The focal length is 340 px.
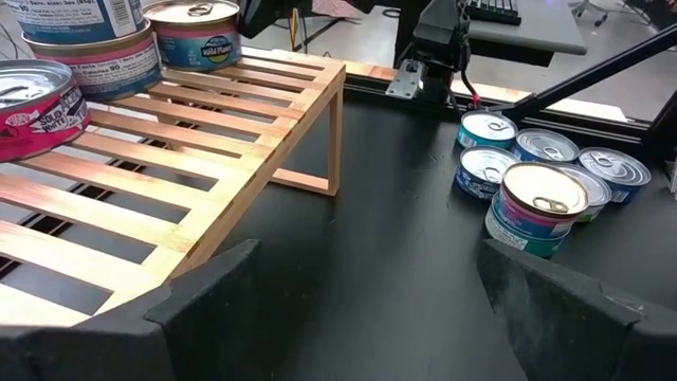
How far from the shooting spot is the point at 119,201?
0.43 meters

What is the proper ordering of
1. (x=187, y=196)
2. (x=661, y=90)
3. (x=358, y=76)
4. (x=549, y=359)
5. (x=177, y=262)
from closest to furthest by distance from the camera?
(x=549, y=359) < (x=177, y=262) < (x=187, y=196) < (x=358, y=76) < (x=661, y=90)

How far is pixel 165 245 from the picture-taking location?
16.6 cm

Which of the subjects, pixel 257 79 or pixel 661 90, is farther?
pixel 661 90

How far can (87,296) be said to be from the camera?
1.074 ft

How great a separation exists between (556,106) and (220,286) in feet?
2.45

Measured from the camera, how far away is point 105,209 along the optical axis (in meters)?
0.18

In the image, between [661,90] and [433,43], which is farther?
[661,90]

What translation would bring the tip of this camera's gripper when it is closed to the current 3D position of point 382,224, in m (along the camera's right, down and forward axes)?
(0.039, 0.018, 0.303)

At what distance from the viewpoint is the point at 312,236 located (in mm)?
396

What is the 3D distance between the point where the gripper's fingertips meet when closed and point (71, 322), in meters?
0.12

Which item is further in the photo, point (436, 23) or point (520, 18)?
point (520, 18)

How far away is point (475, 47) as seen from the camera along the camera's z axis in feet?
2.74

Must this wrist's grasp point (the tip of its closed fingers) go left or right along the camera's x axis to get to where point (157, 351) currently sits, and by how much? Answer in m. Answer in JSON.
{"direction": "left", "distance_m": 0.040}

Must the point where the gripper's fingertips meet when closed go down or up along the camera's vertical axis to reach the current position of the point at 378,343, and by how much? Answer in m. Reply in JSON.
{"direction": "down", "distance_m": 0.114}

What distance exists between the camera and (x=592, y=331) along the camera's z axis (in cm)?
6.5

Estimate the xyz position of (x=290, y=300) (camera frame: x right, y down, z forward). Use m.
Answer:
(-0.050, 0.104, 0.334)

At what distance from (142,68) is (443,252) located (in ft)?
1.12

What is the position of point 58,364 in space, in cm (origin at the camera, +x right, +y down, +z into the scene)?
(-3.2, 1.9, 3.8)

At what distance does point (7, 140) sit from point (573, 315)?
272 millimetres

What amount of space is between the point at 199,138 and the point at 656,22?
5437 millimetres

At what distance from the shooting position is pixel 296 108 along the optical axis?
273 mm

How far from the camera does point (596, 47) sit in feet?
10.85

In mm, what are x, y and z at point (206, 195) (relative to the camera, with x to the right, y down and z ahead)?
(-76, 1, 193)

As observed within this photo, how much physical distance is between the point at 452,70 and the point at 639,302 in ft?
1.90

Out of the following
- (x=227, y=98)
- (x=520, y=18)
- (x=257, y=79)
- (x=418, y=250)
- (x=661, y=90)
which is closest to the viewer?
(x=227, y=98)

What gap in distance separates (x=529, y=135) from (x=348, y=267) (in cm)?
36.0
